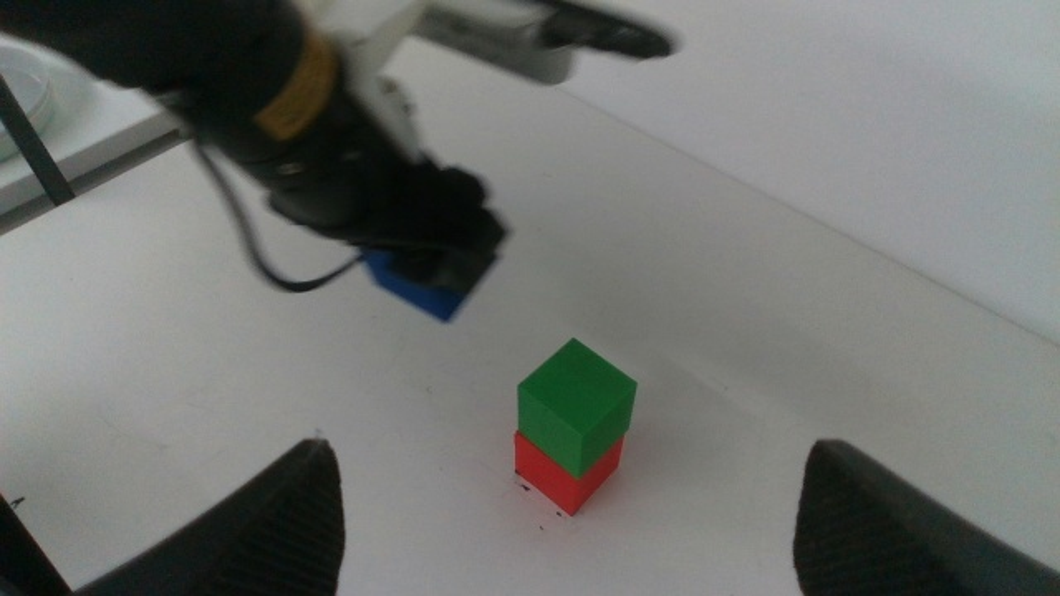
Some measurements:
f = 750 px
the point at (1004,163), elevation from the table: 121 mm
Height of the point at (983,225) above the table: 69 mm
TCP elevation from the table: 349 mm
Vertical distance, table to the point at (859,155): 77 mm
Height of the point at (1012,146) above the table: 134 mm
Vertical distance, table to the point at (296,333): 0 mm
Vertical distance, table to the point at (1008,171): 117 mm
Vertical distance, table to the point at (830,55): 141 mm
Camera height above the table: 461 mm
